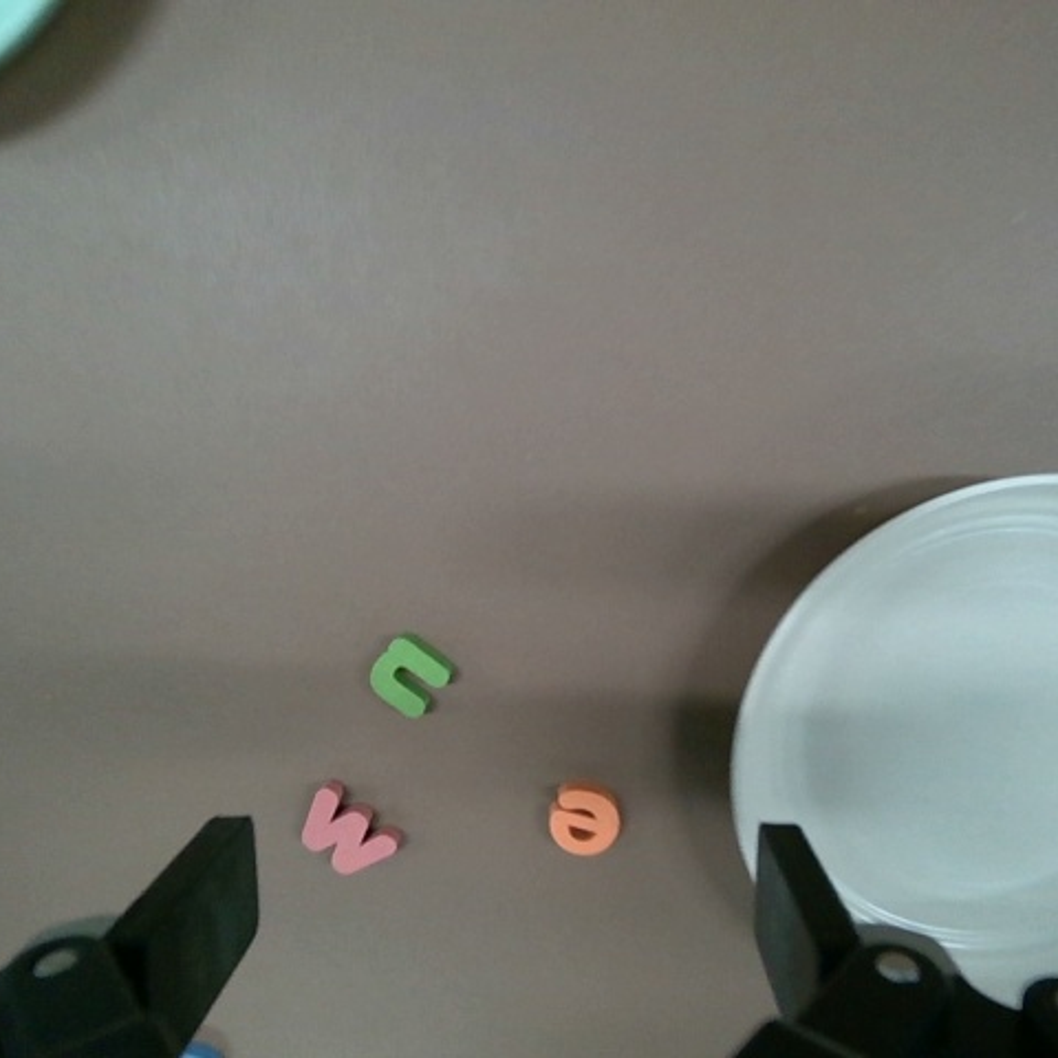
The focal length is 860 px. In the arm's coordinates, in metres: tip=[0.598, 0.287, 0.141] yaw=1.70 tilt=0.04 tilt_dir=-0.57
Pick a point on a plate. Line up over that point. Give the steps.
Plate: pixel (1001, 710)
Spot straight below the gripper: (546, 640)
Gap right in the picture ≈ 0.161 m
Gap up in the picture ≈ -0.027 m
Picture right, in the arm's axes = (cos(yaw), sin(yaw)) = (cos(1.70), sin(1.70)) = (-0.129, 0.992)
Picture up, in the arm's axes = (-sin(yaw), cos(yaw)) = (-0.992, -0.129)
Move = gap right × picture right + gap up × picture up = 0.161 × (-0.129, 0.992) + (-0.027) × (-0.992, -0.129) = (0.006, 0.163) m
Target = tip + move = (0.598, 0.287) + (0.006, 0.163) = (0.604, 0.450) m
Distance to move = √(0.006² + 0.163²) = 0.163 m
Lined up before the move (within 0.02 m)? 0.163 ≥ 0.02, so no
